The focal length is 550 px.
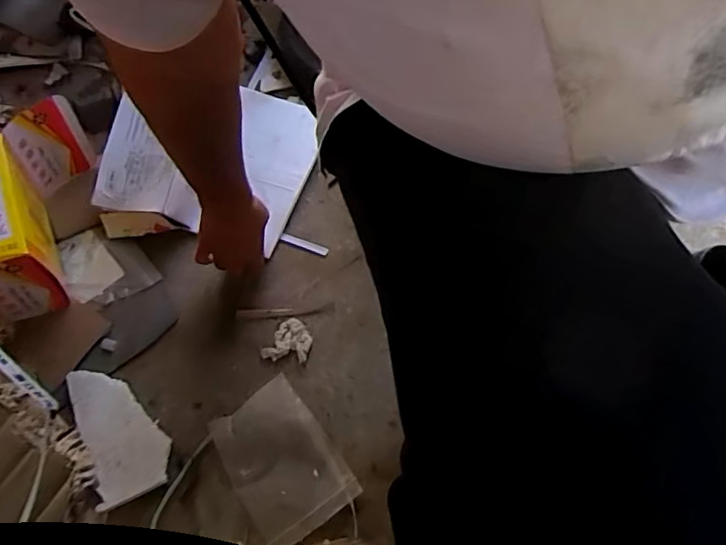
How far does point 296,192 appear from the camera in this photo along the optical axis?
0.806 m

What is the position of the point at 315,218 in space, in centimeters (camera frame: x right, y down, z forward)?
(-7.0, -7.9, 80.3)

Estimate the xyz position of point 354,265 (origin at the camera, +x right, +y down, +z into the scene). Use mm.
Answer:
(-11, -10, 757)

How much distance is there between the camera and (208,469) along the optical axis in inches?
25.10

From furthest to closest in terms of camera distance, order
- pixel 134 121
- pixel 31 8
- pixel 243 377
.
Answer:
pixel 31 8 > pixel 134 121 > pixel 243 377

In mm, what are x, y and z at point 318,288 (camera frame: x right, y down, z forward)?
(-60, 21, 747)

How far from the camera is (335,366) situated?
2.291 feet

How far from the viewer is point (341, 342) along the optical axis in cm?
71.0

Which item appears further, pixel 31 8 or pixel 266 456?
pixel 31 8

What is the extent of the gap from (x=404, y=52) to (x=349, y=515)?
552mm

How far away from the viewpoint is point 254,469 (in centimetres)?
62.4

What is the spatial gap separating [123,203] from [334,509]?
48.4cm

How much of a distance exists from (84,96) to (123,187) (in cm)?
27.1

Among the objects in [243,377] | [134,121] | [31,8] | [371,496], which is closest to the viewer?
[371,496]

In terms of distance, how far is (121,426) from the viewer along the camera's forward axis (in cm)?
65.4

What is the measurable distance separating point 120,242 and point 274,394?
317mm

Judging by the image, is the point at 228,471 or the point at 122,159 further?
the point at 122,159

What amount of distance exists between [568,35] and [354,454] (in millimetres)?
567

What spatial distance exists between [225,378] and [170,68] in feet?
1.348

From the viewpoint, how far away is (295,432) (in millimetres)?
647

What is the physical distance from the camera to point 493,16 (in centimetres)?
14.5

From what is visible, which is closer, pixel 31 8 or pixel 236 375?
pixel 236 375

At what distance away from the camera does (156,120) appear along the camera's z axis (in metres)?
0.426
